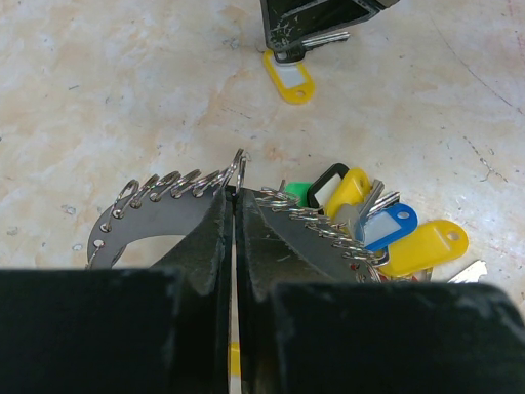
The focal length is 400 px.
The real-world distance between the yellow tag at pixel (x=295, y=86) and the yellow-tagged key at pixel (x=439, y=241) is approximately 0.121 meters.
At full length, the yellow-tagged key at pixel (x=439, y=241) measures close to 0.042 meters.
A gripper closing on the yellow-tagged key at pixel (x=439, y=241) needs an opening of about 0.019 meters.
